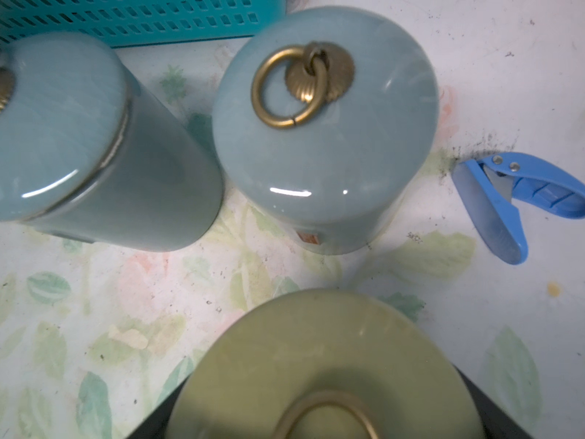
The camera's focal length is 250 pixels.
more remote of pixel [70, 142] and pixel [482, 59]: pixel [482, 59]
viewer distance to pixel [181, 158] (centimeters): 13.4
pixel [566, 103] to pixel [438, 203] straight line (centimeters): 11.2
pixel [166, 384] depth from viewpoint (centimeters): 15.6
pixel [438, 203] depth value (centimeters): 15.2
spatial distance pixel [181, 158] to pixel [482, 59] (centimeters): 21.8
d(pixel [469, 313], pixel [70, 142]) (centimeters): 20.1
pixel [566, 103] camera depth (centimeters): 15.2
